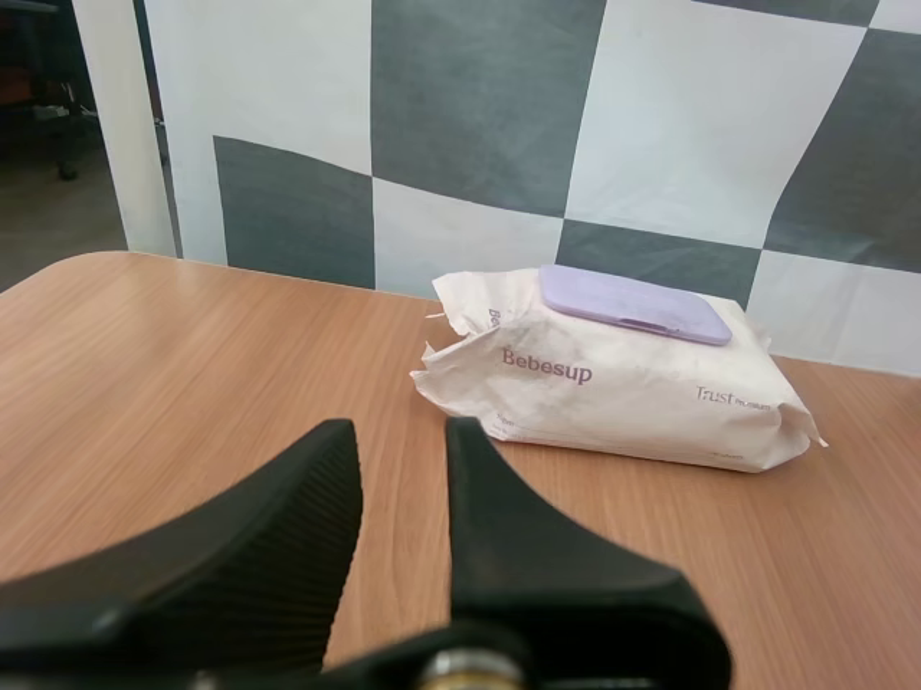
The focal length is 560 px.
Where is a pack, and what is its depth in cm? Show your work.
Location: (620, 381)
Endpoints: (456, 343), (792, 386)
Size in the image = √((792 - 456)² + (386 - 343)²) = 339 px
Actual size ≈ 18.1 cm
Depth = focal length · actual size / size in the image = 560 · 18.1 / 339 = 29.9 cm
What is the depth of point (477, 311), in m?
0.36
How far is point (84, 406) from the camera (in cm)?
31.2
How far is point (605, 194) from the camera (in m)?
0.41
